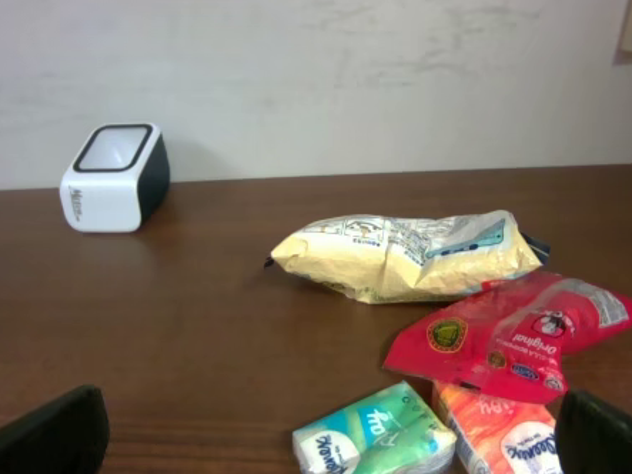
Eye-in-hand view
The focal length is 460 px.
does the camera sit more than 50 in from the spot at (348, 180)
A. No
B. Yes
A
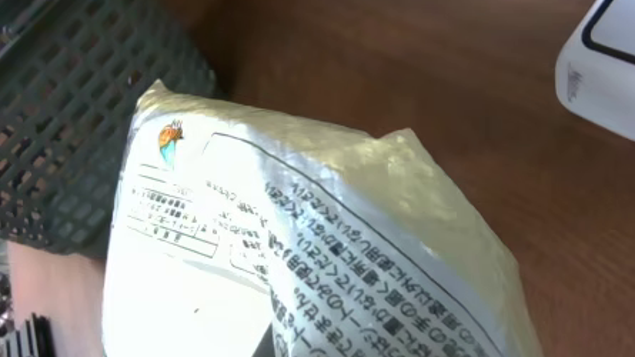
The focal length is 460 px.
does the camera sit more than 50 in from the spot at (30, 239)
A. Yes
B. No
B
